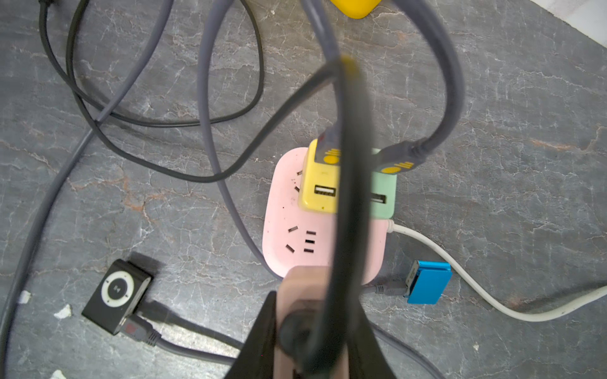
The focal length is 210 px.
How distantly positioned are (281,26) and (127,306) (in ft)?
0.861

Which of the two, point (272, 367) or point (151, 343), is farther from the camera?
point (151, 343)

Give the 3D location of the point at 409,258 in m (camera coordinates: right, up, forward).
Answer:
(0.095, -0.065, 0.201)

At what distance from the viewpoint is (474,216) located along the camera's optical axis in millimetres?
216

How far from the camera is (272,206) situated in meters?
0.161

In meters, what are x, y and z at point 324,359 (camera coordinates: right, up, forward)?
(0.005, -0.047, 0.061)

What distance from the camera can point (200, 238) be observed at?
0.587ft

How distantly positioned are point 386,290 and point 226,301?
13.8 cm

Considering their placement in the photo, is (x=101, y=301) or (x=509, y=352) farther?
(x=509, y=352)

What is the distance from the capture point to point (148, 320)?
166 millimetres

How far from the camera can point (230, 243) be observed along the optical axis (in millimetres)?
181

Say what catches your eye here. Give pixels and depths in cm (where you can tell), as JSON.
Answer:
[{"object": "grey cable", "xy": [183, 350]}, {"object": "pink power strip", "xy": [285, 213], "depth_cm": 16.1}, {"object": "yellow adapter", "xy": [320, 197], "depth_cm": 12.2}, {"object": "black cable", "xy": [204, 179]}, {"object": "pink adapter", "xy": [305, 285], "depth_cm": 7.7}]

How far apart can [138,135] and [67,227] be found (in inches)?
3.33

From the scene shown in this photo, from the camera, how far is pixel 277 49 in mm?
214

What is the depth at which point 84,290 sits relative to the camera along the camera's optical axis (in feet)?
0.537

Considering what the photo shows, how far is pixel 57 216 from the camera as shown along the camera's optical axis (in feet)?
0.552

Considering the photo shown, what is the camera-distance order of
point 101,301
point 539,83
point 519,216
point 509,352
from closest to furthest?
point 101,301 < point 509,352 < point 519,216 < point 539,83

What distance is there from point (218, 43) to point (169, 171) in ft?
0.404
